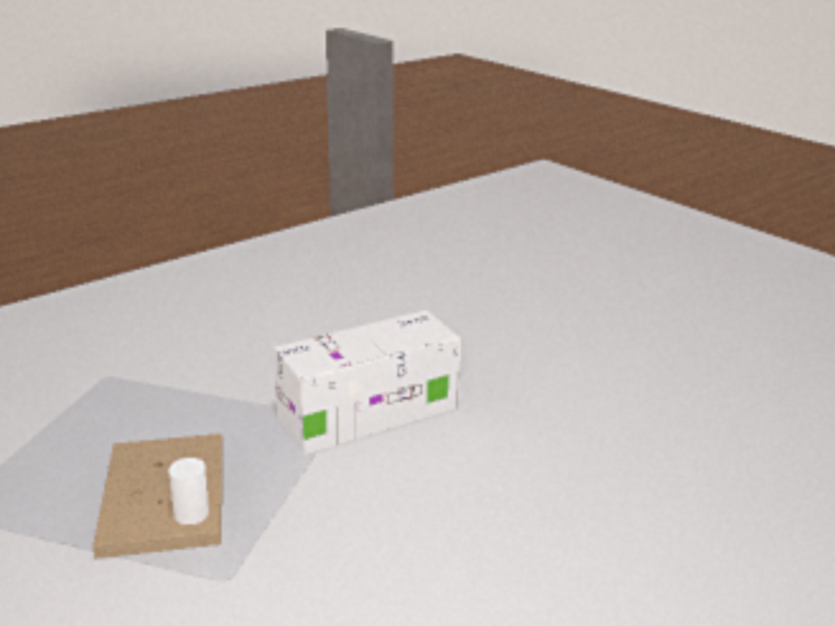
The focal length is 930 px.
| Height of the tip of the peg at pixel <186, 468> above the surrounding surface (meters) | 0.06 m |
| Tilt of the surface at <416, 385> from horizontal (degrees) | 90 degrees |
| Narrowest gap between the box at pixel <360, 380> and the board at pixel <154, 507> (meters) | 0.08 m |
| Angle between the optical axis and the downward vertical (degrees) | 63 degrees |
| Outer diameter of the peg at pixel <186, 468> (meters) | 0.03 m |
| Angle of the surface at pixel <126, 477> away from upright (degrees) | 90 degrees |
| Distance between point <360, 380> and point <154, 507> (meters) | 0.26 m |
